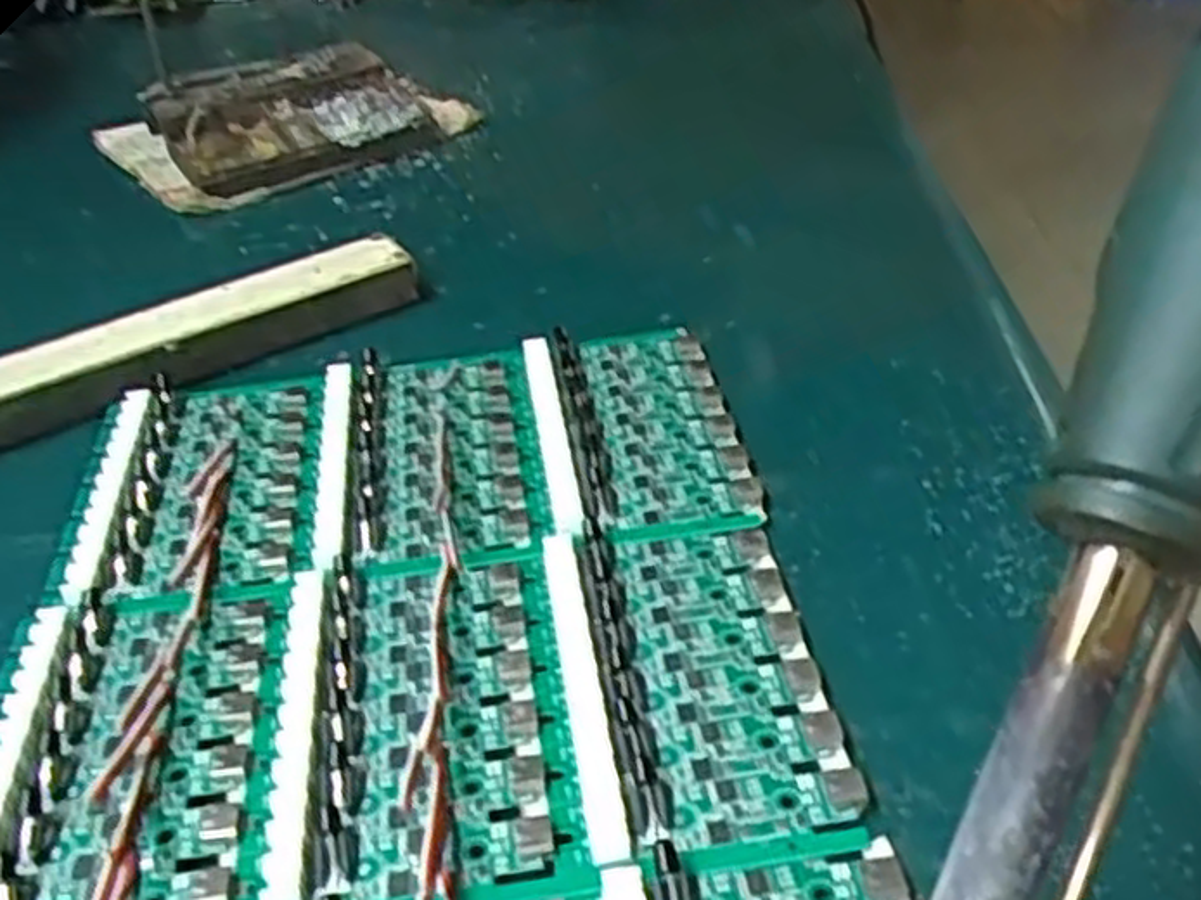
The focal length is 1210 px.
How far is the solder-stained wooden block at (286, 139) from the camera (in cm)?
56.8
